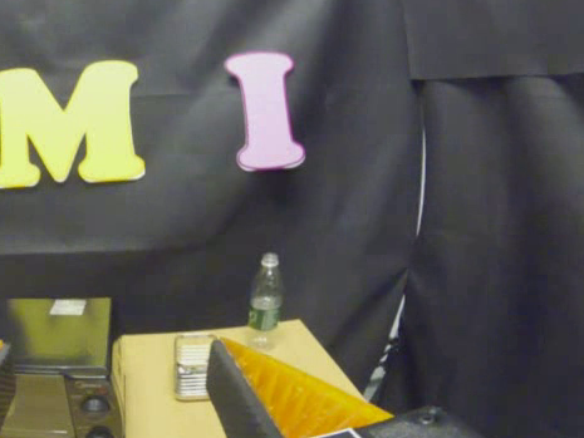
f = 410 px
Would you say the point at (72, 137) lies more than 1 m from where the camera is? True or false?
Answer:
False
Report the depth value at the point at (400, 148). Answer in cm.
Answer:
108.4 cm
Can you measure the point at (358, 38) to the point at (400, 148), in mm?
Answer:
346 mm
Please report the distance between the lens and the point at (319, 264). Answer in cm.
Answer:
104.4 cm
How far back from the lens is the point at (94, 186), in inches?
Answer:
31.6 in
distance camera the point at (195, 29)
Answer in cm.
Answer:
83.4 cm
